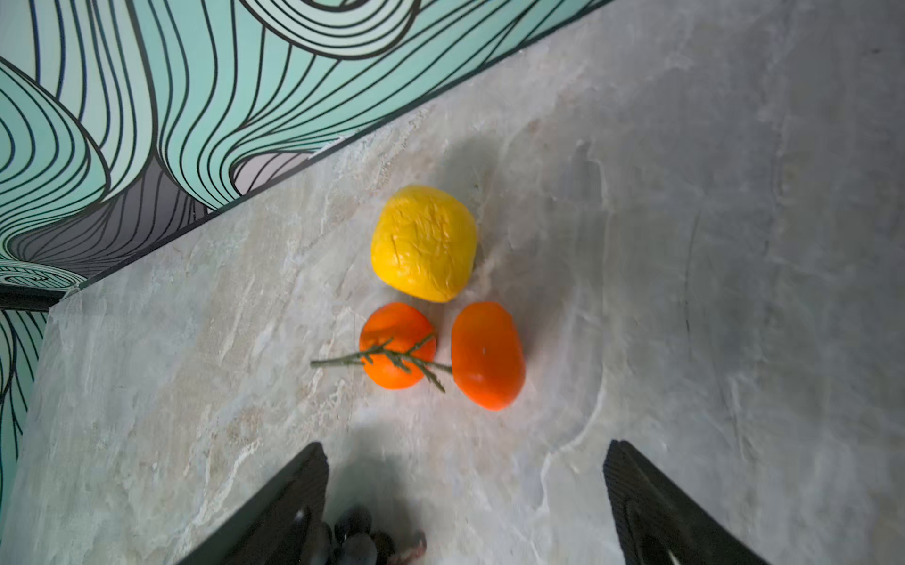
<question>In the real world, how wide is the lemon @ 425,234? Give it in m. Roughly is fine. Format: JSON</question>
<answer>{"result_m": 0.05}</answer>
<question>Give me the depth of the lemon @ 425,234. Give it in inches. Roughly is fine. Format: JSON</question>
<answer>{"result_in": 6}</answer>
